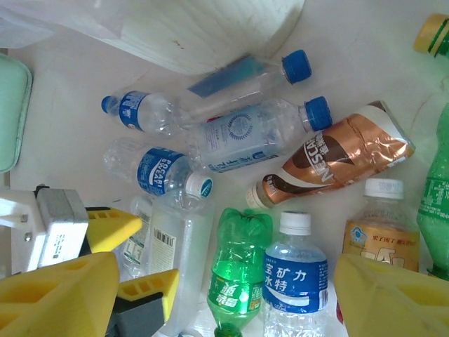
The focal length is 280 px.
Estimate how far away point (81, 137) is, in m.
0.523
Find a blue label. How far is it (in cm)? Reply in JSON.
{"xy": [295, 288], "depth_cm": 24.7}
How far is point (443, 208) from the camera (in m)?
0.204
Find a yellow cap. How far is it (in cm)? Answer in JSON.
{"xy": [426, 35], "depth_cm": 22.4}
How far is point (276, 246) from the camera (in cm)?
27.2
